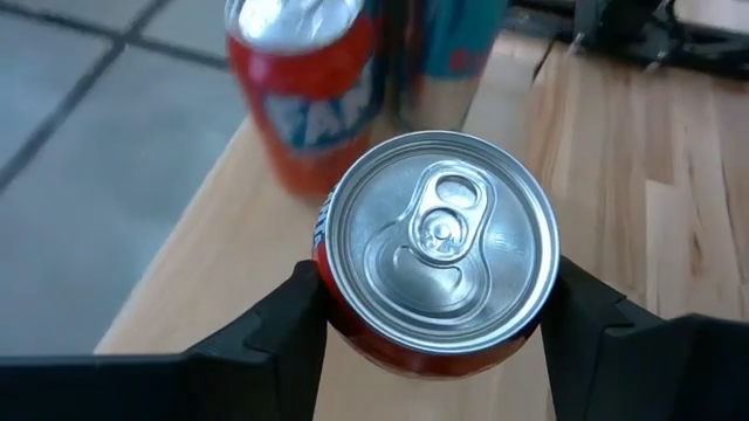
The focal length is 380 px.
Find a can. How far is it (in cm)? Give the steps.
Location: (435, 244)
Edge pixels: (388, 367), (480, 141)
Size in the image = sqrt((480 - 388)^2 + (367 - 141)^2) = 244 px
Actual size: about 5.9 cm
Distance from the camera = focal length * actual size / size in the image = 380 * 5.9 / 244 = 9.2 cm
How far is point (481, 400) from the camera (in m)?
0.33
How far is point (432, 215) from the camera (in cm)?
8.9
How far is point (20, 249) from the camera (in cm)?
121.9
